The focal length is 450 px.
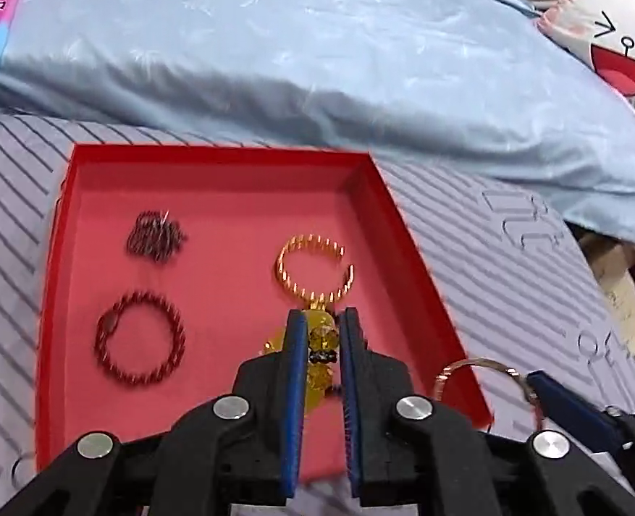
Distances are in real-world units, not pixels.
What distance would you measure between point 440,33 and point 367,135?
342 millimetres

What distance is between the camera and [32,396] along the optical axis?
8.62 inches

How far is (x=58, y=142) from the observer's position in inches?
13.56

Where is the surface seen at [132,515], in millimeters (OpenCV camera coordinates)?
(-35, 51, 70)

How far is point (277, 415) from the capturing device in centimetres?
8.4

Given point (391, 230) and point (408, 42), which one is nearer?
point (391, 230)

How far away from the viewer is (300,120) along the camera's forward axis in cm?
46.3

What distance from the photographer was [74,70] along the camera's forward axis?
1.241 feet

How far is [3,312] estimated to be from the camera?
0.242m

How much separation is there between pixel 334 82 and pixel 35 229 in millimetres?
334

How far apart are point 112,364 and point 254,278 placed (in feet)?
0.389

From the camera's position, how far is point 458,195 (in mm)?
441

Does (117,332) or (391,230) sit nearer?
(117,332)

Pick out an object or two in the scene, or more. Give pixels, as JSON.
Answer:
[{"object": "dark red bead bracelet", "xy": [139, 339]}, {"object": "gold chain bracelet", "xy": [316, 268]}]

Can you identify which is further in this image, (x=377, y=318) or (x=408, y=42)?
(x=408, y=42)

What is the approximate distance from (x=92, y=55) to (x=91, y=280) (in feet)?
0.838

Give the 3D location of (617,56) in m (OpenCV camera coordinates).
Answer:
(0.767, -0.486, 0.857)

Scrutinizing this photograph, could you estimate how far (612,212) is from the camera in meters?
0.580
